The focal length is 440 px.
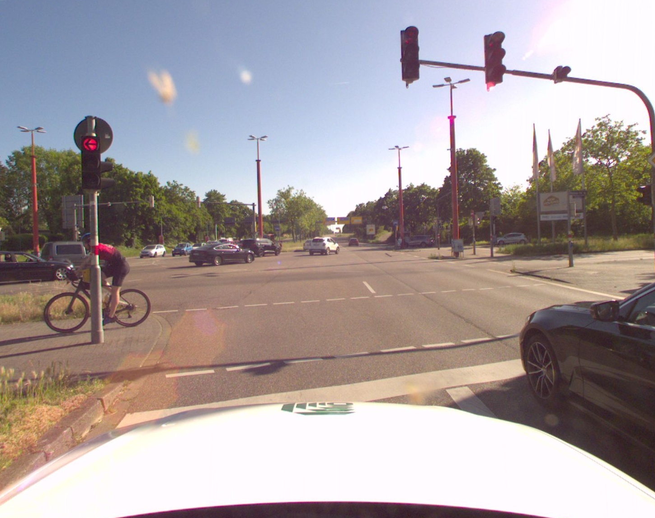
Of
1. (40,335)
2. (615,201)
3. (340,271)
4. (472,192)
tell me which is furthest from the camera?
(472,192)

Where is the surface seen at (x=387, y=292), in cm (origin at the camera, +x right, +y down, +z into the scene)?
(166, 91, 1248)

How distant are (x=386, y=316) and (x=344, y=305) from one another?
5.53 feet

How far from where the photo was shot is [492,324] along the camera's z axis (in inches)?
309

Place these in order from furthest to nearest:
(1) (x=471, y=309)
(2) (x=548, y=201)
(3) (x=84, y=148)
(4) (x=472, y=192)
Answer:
(4) (x=472, y=192)
(2) (x=548, y=201)
(1) (x=471, y=309)
(3) (x=84, y=148)

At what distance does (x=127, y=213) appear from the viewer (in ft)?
202

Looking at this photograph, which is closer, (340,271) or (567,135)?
(340,271)

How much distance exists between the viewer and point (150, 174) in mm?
64819

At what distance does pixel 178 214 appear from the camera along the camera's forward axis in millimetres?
76038

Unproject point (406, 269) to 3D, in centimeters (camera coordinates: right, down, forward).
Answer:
(364, 45, 2067)

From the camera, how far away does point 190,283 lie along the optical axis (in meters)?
16.0

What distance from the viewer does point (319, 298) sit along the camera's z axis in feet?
37.9

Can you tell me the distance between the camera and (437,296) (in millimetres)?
11598

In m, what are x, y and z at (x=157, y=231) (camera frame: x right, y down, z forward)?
(-30.79, -4.84, 77.70)

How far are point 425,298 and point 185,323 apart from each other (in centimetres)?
603

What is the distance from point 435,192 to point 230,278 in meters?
60.6

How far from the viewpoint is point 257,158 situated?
4743 centimetres

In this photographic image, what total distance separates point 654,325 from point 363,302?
7.93 meters

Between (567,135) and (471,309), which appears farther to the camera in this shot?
(567,135)

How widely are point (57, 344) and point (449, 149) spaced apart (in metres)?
29.9

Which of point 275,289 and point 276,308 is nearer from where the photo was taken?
point 276,308

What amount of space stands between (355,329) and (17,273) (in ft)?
54.9

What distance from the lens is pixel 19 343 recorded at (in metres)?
6.79
